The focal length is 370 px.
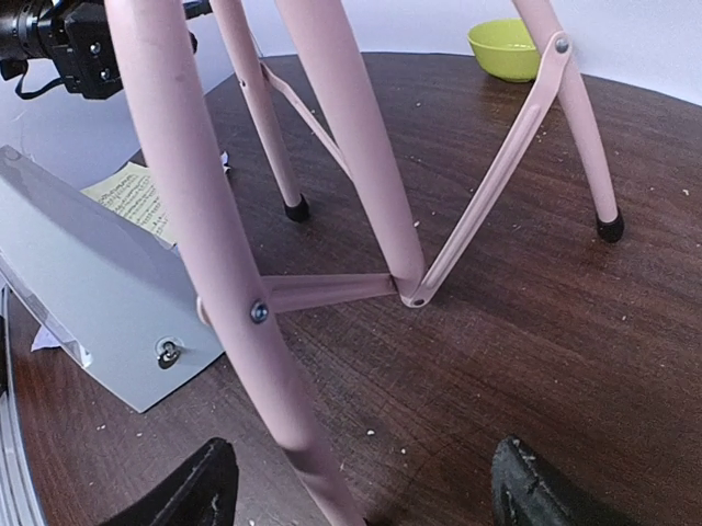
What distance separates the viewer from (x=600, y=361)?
17.1 centimetres

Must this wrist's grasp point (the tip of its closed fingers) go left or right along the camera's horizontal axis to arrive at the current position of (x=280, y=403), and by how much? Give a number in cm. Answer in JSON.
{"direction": "left", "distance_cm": 2.1}

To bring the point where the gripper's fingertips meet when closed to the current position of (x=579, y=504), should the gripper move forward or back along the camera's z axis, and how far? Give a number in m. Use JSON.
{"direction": "back", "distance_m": 0.040}

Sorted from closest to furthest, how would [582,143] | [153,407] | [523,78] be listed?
[582,143] < [153,407] < [523,78]

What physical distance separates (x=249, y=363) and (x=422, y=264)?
0.400 feet

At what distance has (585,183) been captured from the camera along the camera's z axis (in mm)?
246

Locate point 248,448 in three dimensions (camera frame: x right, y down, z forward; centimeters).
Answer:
(-6.7, 11.6, 20.4)

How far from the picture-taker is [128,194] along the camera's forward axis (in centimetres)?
48.6

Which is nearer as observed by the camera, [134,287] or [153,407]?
[134,287]

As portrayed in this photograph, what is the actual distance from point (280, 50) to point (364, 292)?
28.17 inches

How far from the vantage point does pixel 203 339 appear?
0.240 m

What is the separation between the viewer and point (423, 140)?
0.334 metres

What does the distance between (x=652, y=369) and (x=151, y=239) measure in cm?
33.7

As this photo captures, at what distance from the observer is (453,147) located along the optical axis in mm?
315

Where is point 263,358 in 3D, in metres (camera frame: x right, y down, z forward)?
(-0.021, 0.023, 0.082)

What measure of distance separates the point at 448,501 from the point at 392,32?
591 mm

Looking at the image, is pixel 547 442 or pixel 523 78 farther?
pixel 523 78

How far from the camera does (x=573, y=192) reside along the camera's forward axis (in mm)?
245

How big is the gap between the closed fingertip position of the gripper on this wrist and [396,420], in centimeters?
10.6

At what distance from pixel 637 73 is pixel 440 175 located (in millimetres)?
298

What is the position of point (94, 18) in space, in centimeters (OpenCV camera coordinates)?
(-14.5, -13.4, 13.9)

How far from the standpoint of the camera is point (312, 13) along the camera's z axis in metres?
0.092

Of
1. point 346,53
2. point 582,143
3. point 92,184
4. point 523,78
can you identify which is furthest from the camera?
point 92,184

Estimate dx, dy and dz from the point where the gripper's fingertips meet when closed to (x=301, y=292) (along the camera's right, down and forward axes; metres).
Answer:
(-0.020, -0.044, 0.030)

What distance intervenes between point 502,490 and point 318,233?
244 mm

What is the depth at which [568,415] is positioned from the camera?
161 mm

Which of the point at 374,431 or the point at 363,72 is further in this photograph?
the point at 374,431
